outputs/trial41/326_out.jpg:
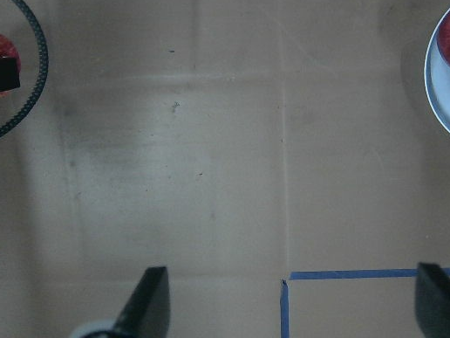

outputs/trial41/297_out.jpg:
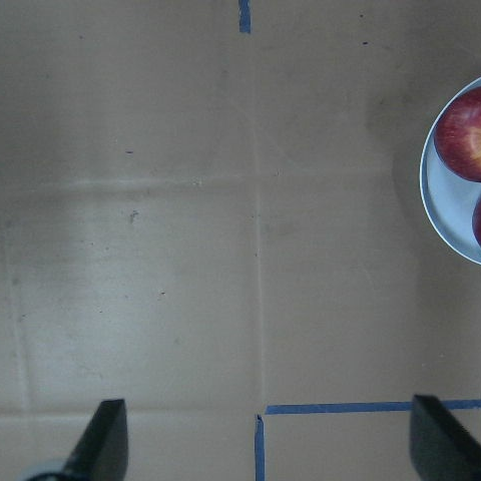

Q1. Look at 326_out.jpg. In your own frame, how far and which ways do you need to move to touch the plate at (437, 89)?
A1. 17.4 centimeters right, then 7.2 centimeters up, then 27.9 centimeters forward

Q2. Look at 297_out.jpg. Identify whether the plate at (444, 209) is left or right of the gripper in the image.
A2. right

